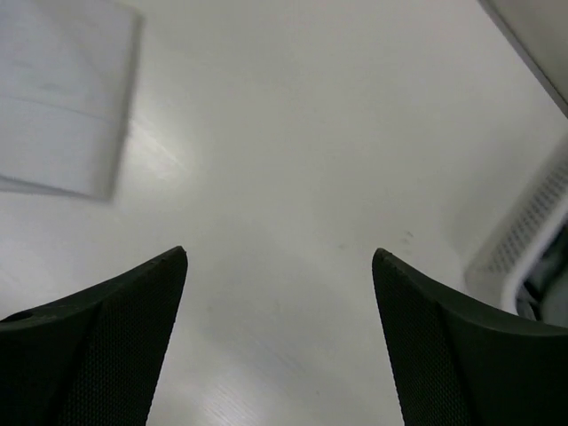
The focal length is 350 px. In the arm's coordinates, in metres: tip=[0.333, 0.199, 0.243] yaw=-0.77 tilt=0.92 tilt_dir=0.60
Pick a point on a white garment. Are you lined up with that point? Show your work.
White garment: at (66, 49)
Where the gripper would land if it went straight down: (234, 232)
Error right in the picture ≈ -0.161 m
Error up in the picture ≈ 0.175 m
Picture right, in the arm's axes = (cos(yaw), sin(yaw)) = (cos(-0.77), sin(-0.77)) = (0.718, -0.696)
Picture up, in the arm's axes = (-sin(yaw), cos(yaw)) = (0.696, 0.718)
Move = error right · picture right + error up · picture up = -0.161 · (0.718, -0.696) + 0.175 · (0.696, 0.718) = (0.006, 0.238) m
Goal = tip + move = (0.333, 0.199) + (0.006, 0.238) = (0.339, 0.437) m
Distance to move = √(0.006² + 0.238²) = 0.238 m
Lined up (within 0.02 m)? 0.238 ≥ 0.02, so no
